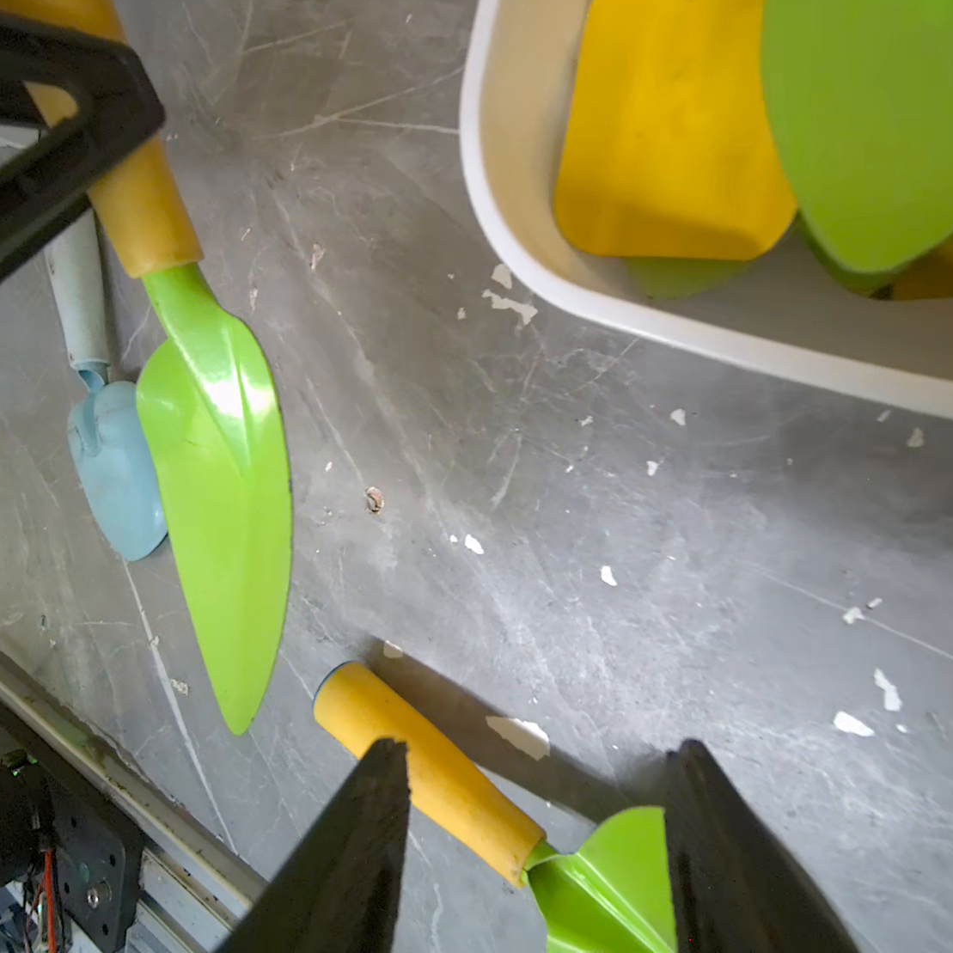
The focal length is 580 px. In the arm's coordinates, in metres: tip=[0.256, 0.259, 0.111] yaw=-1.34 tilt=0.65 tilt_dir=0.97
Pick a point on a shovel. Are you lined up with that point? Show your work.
Shovel: pixel (603, 886)
Where the gripper would land if lowered straight down: (677, 609)
Gap right in the picture ~ -0.017 m
Gap up in the picture ~ -0.076 m
Picture right, in the arm's axes = (cos(yaw), sin(yaw)) = (cos(-1.34), sin(-1.34)) = (0.229, -0.973)
Picture up, in the arm's axes = (-sin(yaw), cos(yaw)) = (0.973, 0.229)
Move = gap right * picture right + gap up * picture up = -0.017 * (0.229, -0.973) + (-0.076) * (0.973, 0.229) = (-0.078, -0.001) m
Goal = tip + move = (0.256, 0.259) + (-0.078, -0.001) = (0.178, 0.258) m
Distance to move = sqrt((-0.078)**2 + (-0.001)**2) = 0.078 m
Lined up (within 0.02 m)? 0.078 >= 0.02, so no
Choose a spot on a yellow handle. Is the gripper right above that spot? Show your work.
Yellow handle: pixel (363, 711)
Where the gripper would land if lowered straight down: (677, 609)
Gap right in the picture ~ -0.112 m
Gap up in the picture ~ -0.045 m
Picture right, in the arm's axes = (cos(yaw), sin(yaw)) = (cos(-1.34), sin(-1.34)) = (0.229, -0.973)
Picture up, in the arm's axes = (-sin(yaw), cos(yaw)) = (0.973, 0.229)
Move = gap right * picture right + gap up * picture up = -0.112 * (0.229, -0.973) + (-0.045) * (0.973, 0.229) = (-0.069, 0.099) m
Goal = tip + move = (0.256, 0.259) + (-0.069, 0.099) = (0.187, 0.358) m
Distance to move = sqrt((-0.069)**2 + 0.099**2) = 0.121 m
Lined up (within 0.02 m)? 0.121 >= 0.02, so no
